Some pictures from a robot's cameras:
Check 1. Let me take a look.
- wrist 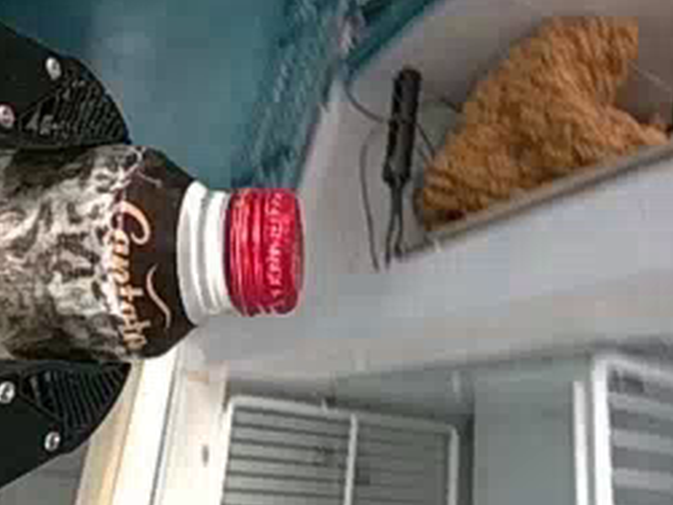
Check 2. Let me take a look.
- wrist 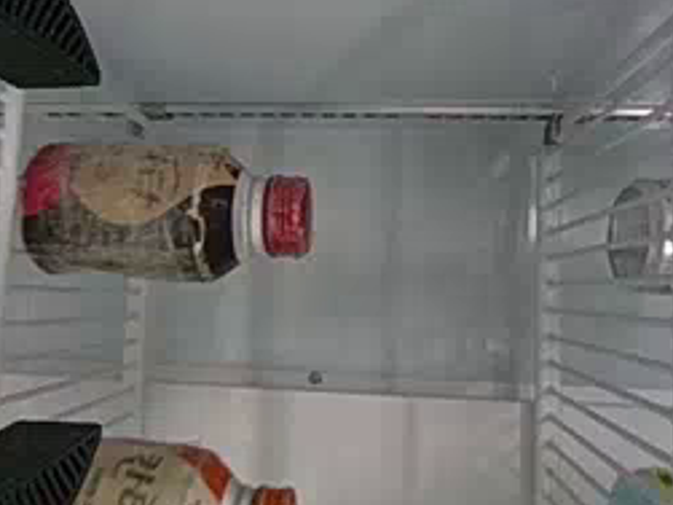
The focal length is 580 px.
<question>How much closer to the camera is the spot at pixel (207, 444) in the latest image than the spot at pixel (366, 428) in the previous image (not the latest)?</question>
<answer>34.4 centimeters.</answer>
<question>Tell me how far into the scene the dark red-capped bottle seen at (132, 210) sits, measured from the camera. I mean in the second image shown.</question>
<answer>About 24.4 centimeters.</answer>
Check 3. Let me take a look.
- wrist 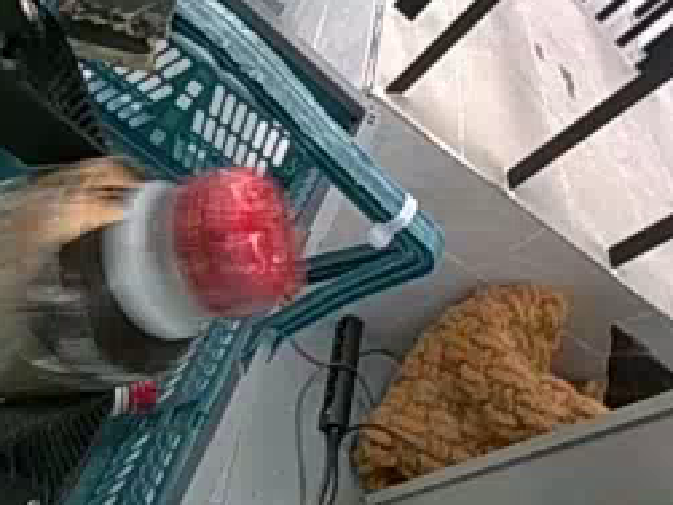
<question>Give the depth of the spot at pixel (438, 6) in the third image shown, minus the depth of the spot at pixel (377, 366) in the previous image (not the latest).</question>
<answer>83.2 centimeters.</answer>
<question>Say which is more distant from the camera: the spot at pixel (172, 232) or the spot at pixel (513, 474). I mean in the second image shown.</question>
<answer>The spot at pixel (513, 474).</answer>
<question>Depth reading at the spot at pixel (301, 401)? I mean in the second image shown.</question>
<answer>About 40.0 centimeters.</answer>
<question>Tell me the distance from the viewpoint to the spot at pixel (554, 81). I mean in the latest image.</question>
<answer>About 159.5 centimeters.</answer>
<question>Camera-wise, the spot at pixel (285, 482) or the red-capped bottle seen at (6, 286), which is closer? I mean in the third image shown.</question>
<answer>The red-capped bottle seen at (6, 286).</answer>
